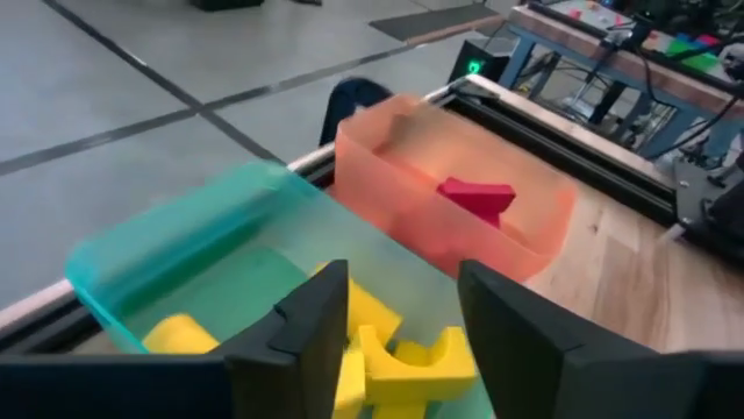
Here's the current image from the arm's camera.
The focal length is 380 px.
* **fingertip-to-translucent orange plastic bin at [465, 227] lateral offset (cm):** 5 to the right
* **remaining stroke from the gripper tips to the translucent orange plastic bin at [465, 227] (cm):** 15
